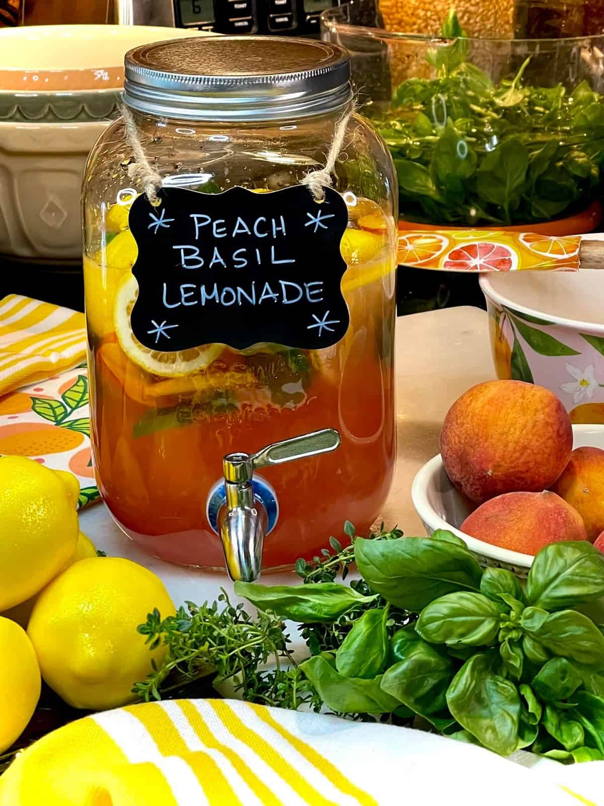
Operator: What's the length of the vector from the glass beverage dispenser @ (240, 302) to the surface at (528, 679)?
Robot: 23.3 centimeters
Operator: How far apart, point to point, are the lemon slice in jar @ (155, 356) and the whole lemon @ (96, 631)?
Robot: 14.4 centimeters
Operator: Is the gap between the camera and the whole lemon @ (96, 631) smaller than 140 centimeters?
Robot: Yes
